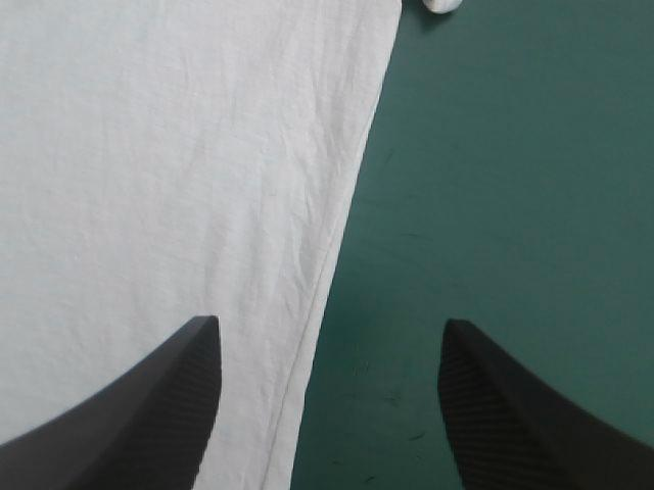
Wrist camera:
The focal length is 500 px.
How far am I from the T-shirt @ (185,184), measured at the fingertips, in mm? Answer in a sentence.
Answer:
The T-shirt @ (185,184) is located 172 mm from the end effector's fingertips.
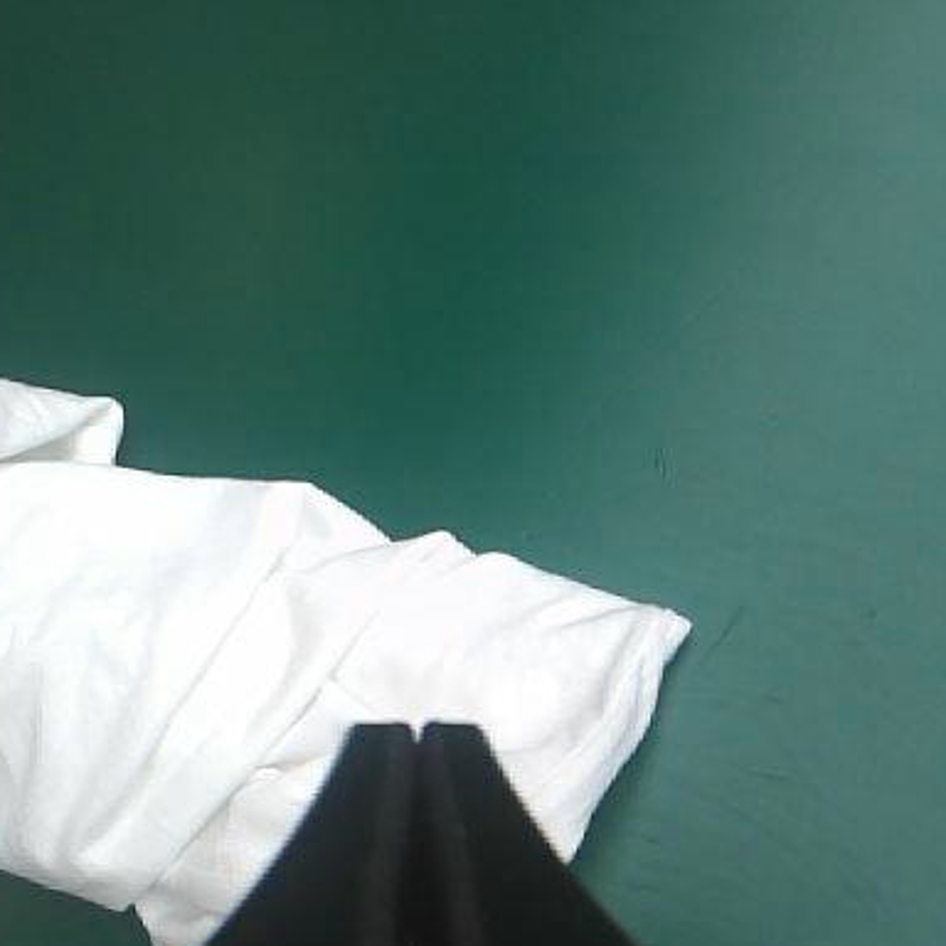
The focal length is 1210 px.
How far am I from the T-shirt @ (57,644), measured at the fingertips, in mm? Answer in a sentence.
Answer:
The T-shirt @ (57,644) is located 290 mm from the end effector's fingertips.
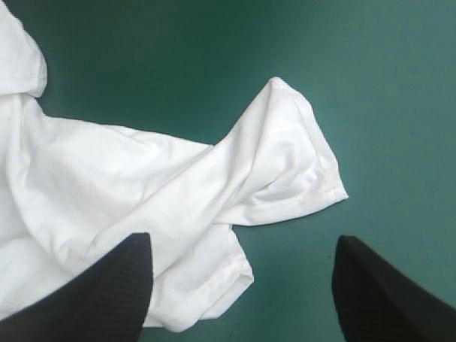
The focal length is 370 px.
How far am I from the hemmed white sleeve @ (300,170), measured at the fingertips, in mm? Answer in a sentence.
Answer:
The hemmed white sleeve @ (300,170) is located 252 mm from the end effector's fingertips.
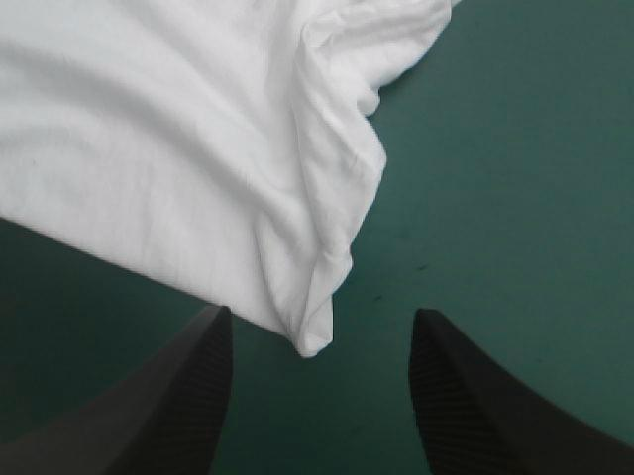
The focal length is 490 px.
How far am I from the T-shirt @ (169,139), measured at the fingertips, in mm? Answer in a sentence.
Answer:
The T-shirt @ (169,139) is located 206 mm from the end effector's fingertips.
